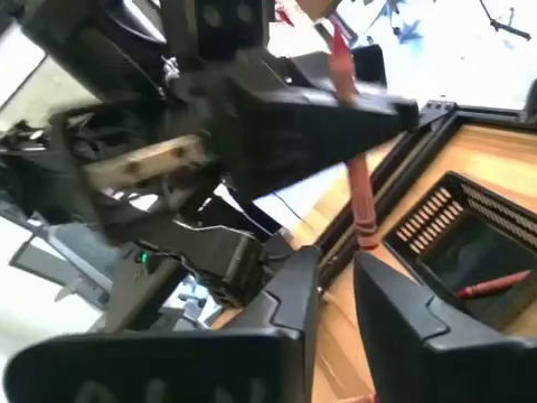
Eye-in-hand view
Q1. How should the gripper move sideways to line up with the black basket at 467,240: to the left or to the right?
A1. right

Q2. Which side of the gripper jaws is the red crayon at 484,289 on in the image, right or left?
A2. right

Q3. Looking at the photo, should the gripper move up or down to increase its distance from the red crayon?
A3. up

